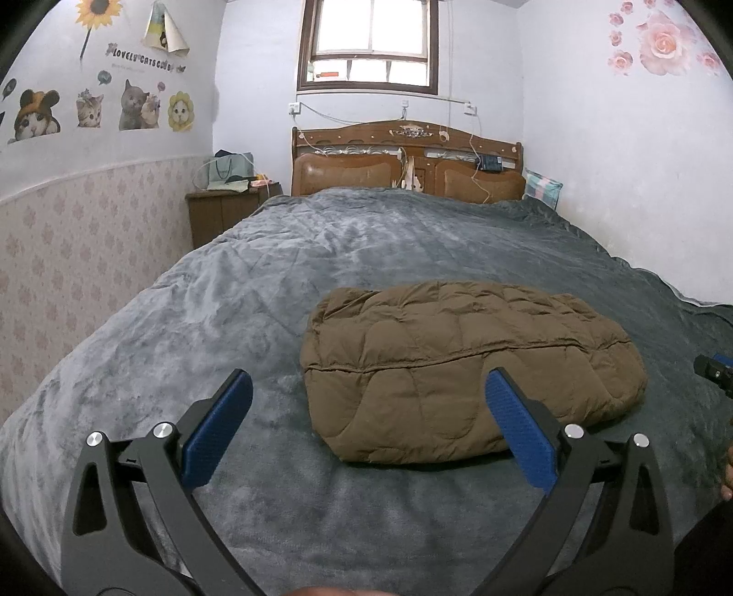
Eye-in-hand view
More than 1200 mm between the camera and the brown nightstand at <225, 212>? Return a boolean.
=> True
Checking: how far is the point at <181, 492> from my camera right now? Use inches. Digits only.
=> 1.6
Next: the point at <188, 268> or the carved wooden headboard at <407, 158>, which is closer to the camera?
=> point at <188, 268>
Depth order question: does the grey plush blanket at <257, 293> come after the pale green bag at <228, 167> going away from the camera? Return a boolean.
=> False
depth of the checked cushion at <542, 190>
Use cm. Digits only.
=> 163.1
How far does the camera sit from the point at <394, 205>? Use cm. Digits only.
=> 153.8
